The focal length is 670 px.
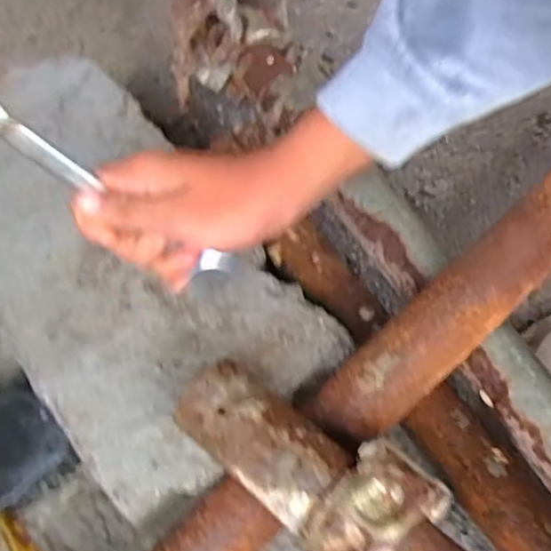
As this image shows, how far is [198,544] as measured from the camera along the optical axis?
15.10 inches

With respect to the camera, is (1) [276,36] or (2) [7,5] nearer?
(1) [276,36]

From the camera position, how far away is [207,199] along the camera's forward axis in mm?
382

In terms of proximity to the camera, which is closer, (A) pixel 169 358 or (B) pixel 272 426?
(B) pixel 272 426

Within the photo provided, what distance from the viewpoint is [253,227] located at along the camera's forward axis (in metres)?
0.387

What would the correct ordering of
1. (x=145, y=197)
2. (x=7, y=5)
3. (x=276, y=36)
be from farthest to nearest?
(x=7, y=5), (x=276, y=36), (x=145, y=197)

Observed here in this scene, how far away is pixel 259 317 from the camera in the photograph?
0.459 meters

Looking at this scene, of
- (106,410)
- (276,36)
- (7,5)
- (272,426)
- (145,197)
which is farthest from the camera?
(7,5)

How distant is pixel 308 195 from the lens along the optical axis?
38.9 cm

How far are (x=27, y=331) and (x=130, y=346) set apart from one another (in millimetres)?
76

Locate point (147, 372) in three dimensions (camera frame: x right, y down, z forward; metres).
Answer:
(-0.083, 0.065, 0.449)

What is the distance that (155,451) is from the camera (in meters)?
0.419

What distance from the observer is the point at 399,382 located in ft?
1.290

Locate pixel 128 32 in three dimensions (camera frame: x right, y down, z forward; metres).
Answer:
(-0.167, -0.277, 0.802)

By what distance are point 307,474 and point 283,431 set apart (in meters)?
0.026

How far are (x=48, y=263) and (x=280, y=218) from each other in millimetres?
201

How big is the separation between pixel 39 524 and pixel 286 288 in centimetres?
27.1

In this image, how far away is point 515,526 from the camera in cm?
41.5

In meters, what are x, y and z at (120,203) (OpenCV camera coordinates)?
(-0.086, -0.040, 0.388)

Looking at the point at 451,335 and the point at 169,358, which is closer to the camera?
the point at 451,335

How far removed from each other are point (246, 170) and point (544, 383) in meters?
0.225

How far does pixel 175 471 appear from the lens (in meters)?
0.414

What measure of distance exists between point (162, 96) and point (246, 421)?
0.475 metres
